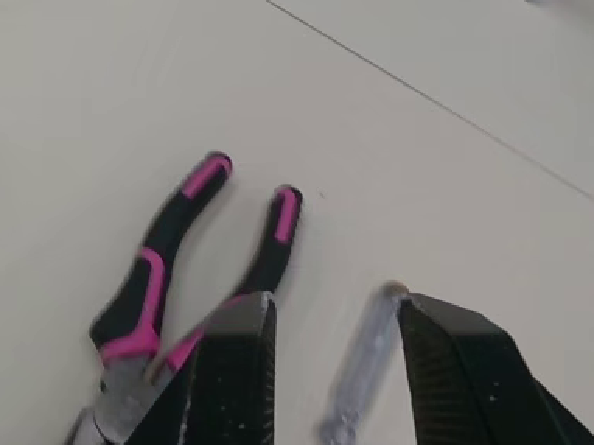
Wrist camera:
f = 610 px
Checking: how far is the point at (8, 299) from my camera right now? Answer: Close to 8.0 inches.
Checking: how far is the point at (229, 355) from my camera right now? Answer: Close to 2.9 inches.
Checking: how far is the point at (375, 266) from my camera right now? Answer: Close to 10.1 inches.
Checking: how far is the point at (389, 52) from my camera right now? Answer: Close to 13.8 inches.
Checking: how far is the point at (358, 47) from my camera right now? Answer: Close to 13.6 inches.
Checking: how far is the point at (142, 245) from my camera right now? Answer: Close to 8.5 inches.
